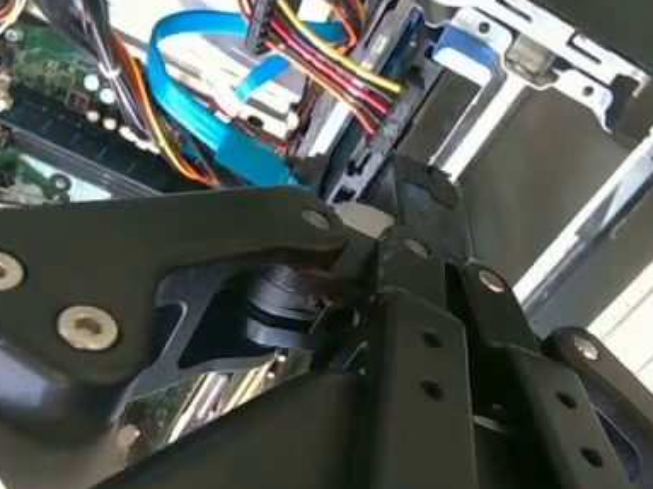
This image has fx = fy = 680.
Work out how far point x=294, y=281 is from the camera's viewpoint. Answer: Its depth is about 4.5 inches.
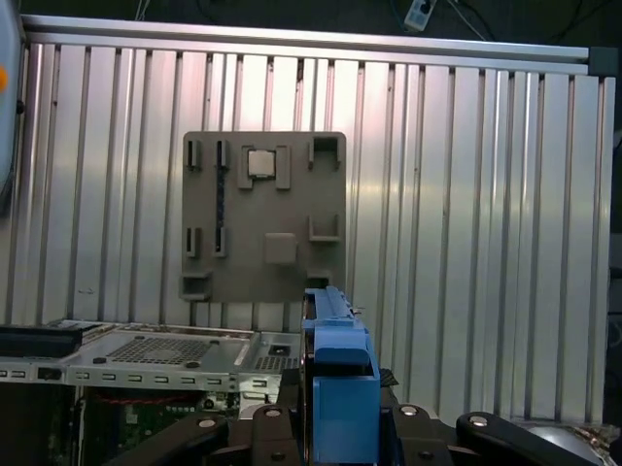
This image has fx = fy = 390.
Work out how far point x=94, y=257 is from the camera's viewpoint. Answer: Its depth is about 19.4 inches.
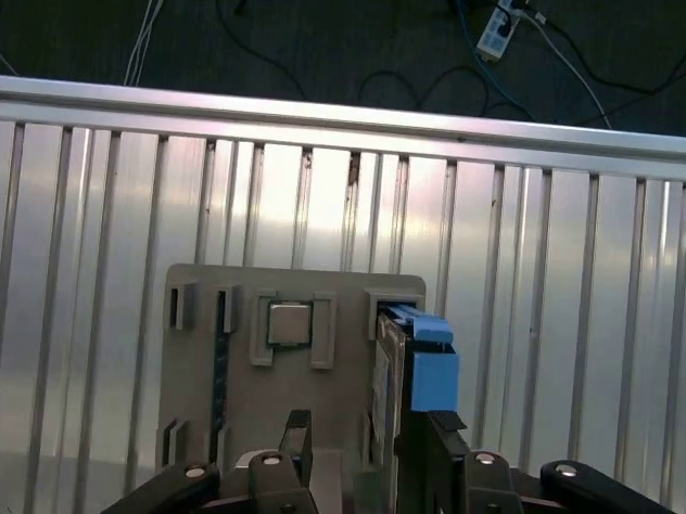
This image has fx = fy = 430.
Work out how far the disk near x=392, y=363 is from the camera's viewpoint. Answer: Its depth is about 8.8 inches.
